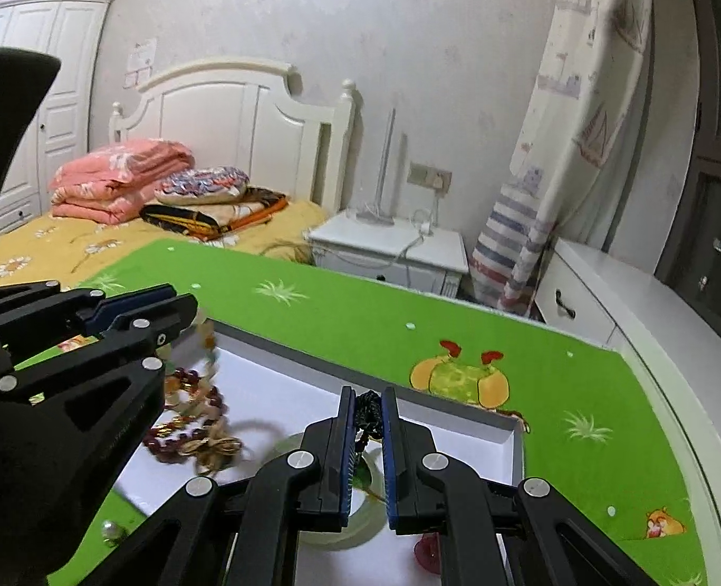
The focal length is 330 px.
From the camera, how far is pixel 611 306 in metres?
0.448

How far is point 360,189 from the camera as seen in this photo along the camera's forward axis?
134.8cm

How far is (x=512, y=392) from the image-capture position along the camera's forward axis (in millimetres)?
289

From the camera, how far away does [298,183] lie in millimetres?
1364

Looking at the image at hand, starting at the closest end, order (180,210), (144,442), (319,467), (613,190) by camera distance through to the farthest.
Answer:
(319,467), (144,442), (613,190), (180,210)

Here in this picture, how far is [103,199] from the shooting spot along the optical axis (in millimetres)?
1003

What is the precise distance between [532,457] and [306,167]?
1.348 m

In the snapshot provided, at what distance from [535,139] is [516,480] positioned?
101.5 centimetres

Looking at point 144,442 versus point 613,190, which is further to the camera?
point 613,190

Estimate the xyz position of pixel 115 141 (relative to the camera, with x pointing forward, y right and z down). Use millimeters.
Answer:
(1441, -1520, -979)

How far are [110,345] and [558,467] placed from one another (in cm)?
31.0

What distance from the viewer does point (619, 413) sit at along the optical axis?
26.8 centimetres

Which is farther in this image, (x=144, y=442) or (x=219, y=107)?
(x=219, y=107)

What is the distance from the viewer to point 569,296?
2.063 feet

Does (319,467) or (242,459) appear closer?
(319,467)

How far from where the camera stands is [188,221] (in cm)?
96.0

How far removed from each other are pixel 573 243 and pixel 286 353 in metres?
0.806

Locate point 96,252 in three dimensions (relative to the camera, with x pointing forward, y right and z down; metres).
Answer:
(0.792, -0.850, -0.152)

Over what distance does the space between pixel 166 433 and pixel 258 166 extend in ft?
4.585

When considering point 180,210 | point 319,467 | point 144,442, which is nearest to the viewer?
point 319,467

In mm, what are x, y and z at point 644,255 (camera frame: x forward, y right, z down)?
(707, 862, -136)

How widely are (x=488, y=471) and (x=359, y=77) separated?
1.385m

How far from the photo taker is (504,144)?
44.19 inches
